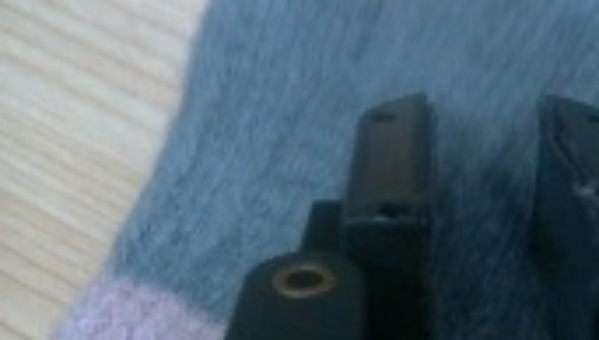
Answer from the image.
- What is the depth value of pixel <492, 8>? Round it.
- 11 cm
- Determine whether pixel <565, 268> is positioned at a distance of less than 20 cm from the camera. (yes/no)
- yes
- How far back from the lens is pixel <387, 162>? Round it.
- 8 cm
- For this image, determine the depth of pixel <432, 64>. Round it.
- 11 cm
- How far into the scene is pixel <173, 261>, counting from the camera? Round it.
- 11 cm
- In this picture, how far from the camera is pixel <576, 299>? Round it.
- 8 cm
